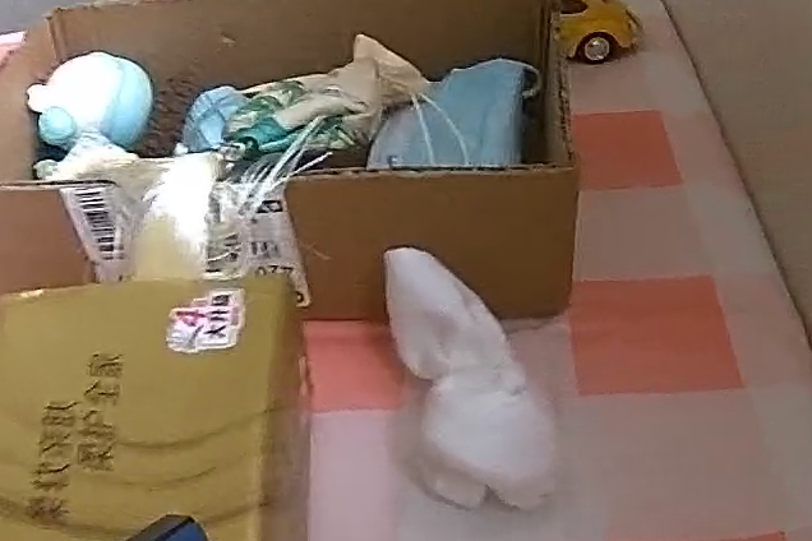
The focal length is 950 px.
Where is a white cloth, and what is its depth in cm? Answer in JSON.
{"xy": [479, 393], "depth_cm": 25.5}
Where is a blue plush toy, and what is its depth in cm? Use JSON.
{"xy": [93, 107], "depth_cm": 35.7}
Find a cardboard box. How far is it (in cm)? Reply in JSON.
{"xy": [425, 229], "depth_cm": 30.0}
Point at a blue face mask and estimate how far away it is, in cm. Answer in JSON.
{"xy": [470, 120], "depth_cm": 35.4}
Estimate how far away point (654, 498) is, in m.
0.278
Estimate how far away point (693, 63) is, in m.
0.473
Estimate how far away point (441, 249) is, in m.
0.306
